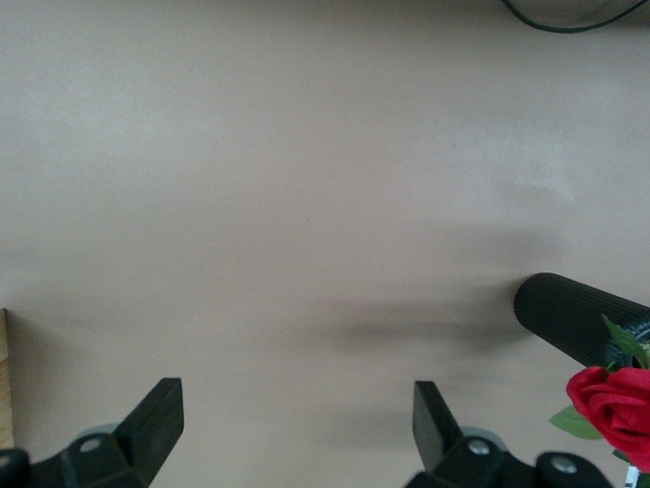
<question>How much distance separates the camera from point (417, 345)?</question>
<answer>About 61.4 centimeters.</answer>
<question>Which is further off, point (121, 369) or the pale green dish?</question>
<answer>No pale green dish in view.</answer>
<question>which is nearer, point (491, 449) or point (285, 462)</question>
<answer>Point (491, 449).</answer>
